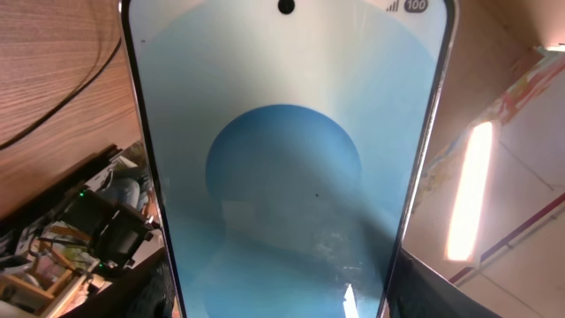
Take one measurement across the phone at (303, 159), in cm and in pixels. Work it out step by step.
Real size ≈ 7.2 cm
Edge pixels: (148, 159), (421, 159)
Size in the image = 421 - 148 = 273 px
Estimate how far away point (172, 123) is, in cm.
7.2
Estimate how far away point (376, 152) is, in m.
0.07
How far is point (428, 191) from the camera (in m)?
2.91
